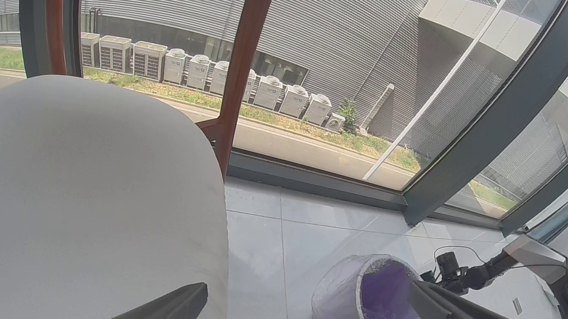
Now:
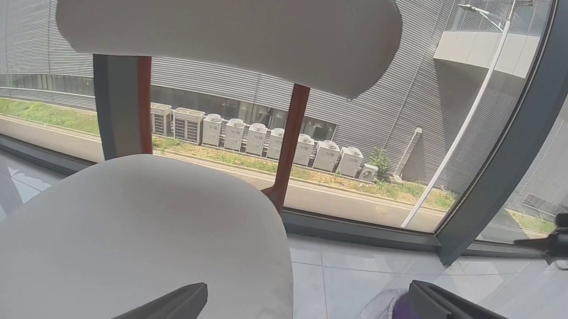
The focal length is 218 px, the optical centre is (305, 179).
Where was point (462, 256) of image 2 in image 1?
[427, 218]
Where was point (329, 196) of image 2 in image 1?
[294, 142]
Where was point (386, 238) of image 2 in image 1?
[353, 192]
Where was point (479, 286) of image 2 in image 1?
[441, 250]
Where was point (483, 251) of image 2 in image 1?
[447, 215]
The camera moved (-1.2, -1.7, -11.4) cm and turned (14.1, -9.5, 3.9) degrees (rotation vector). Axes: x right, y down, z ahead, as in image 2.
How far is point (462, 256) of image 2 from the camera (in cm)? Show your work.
In image 1: (427, 218)
Lens distortion: too large to triangulate
Estimated depth ≈ 100.1 cm
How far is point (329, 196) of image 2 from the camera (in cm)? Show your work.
In image 1: (294, 142)
Lens distortion: small
Without the rotation = (294, 142) rotated by (-14.1, 9.5, -3.9) degrees = (330, 196)
Disparity in x = 330 - 329 = 1 px, too small to triangulate
Estimated depth ≈ 87.3 cm
